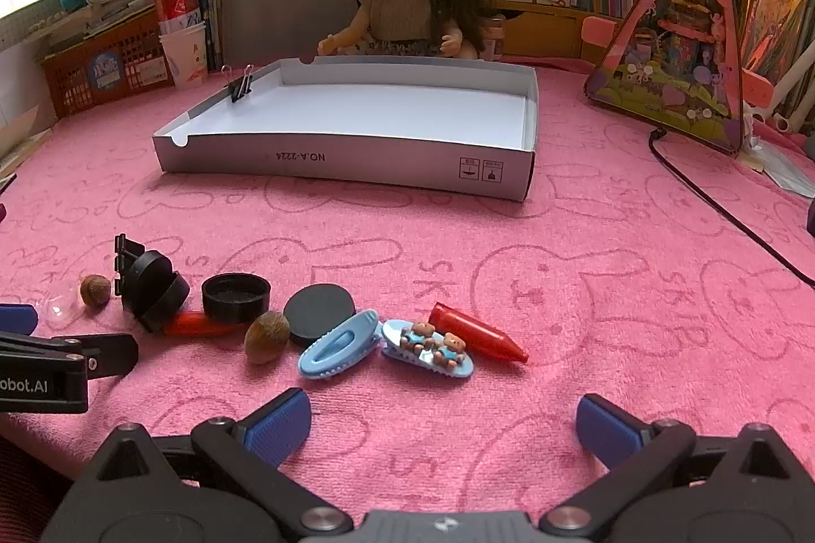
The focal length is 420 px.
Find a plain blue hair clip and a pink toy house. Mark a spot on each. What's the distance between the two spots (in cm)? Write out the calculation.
Plain blue hair clip: pixel (339, 352), depth: about 16.3 cm
Pink toy house: pixel (684, 44), depth: about 32.8 cm
Gap in the image plane: about 40.6 cm
Depth gap = 32.8 - 16.3 = 16.5 cm
Total distance = sqrt(gap in the image plane^2 + depth gap^2) = sqrt(40.6^2 + 16.5^2) = 43.8 cm
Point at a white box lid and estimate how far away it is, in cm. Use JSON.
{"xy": [351, 160], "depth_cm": 25.8}
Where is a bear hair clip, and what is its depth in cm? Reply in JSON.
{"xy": [428, 347], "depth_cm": 16.7}
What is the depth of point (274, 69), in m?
0.417
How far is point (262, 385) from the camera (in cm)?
16.2
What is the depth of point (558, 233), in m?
0.239
